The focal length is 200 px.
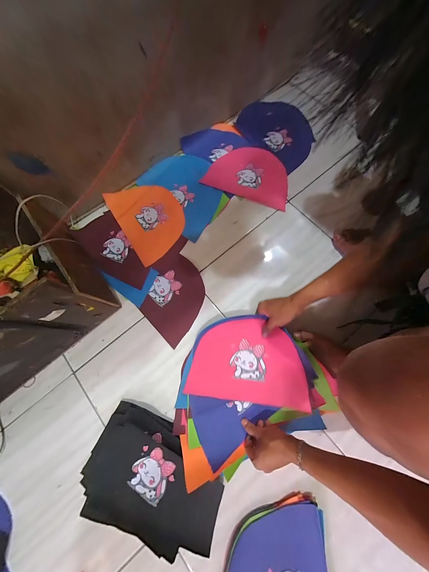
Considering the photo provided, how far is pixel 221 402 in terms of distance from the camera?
0.47 metres

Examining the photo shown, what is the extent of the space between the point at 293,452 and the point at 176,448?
25.2cm

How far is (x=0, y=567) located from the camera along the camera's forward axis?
40.5 centimetres

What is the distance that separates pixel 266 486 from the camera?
0.43m

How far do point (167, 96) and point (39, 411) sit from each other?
2.937ft

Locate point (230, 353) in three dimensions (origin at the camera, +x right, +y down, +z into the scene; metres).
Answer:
(0.040, 0.168, 0.492)

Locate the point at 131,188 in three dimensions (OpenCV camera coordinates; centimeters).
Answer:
(-27.5, -32.3, 65.4)

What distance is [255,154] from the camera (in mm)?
659

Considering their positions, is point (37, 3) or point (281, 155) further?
point (281, 155)

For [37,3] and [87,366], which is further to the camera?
[87,366]

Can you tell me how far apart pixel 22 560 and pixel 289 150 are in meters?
1.24

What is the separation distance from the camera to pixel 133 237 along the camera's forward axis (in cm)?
59.7

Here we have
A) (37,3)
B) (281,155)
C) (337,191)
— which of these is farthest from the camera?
(281,155)

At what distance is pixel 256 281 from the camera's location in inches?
22.05

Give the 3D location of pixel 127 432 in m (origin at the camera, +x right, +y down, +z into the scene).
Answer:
(-0.201, 0.341, 0.461)

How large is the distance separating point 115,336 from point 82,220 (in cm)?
37.9

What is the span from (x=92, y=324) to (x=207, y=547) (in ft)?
1.73

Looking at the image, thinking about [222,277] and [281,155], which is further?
[281,155]

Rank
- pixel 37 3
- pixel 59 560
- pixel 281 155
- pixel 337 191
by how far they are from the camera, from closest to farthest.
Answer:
1. pixel 37 3
2. pixel 59 560
3. pixel 337 191
4. pixel 281 155

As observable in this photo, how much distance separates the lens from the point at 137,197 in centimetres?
62.4

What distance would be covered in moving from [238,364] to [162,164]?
63.9cm

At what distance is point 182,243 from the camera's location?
1.908 feet

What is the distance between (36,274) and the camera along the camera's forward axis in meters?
0.50
